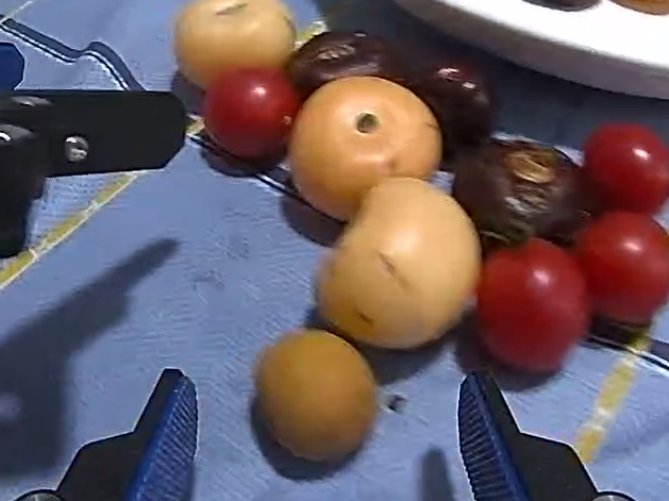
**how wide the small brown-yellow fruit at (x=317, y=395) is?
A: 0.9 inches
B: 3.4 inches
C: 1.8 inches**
A

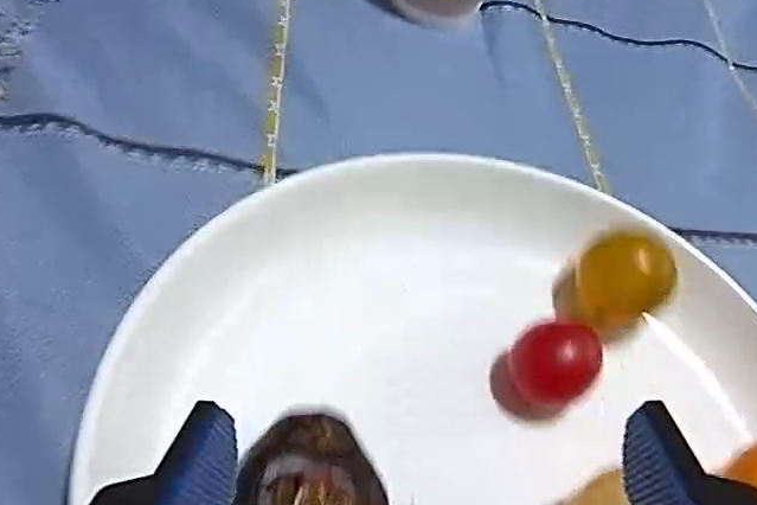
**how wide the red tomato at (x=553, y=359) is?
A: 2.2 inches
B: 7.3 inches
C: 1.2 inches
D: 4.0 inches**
C

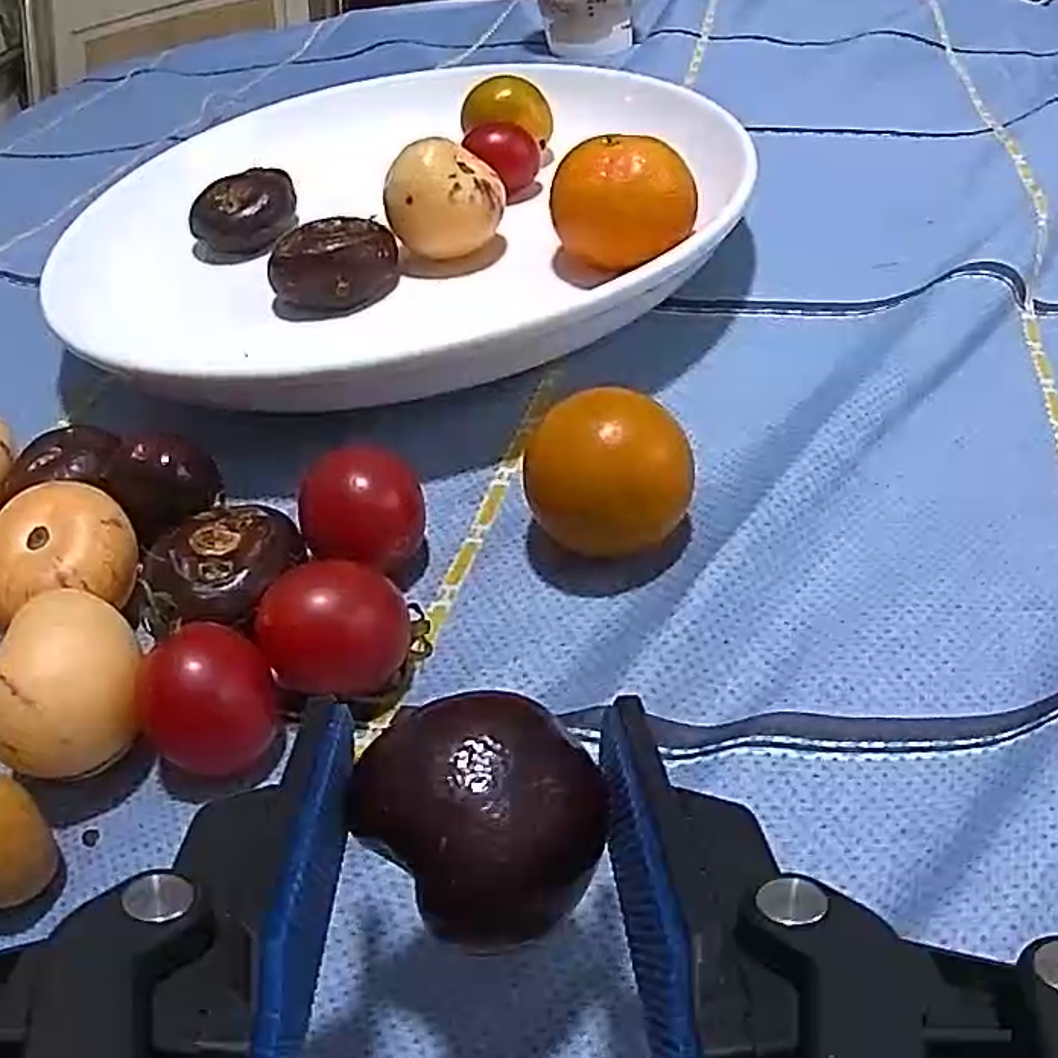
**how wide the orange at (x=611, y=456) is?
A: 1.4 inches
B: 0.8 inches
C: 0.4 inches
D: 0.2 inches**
A

